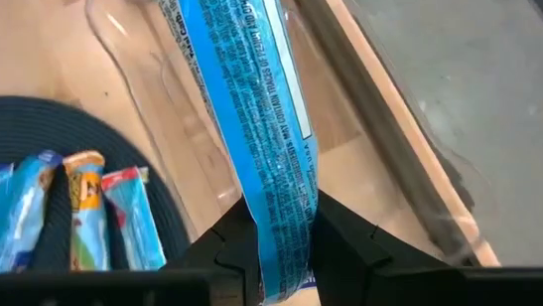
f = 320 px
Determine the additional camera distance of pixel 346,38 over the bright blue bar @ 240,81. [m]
0.221 m
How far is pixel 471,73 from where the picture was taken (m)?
1.194 m
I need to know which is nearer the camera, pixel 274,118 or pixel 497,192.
Pixel 274,118
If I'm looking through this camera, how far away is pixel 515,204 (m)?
1.131 m
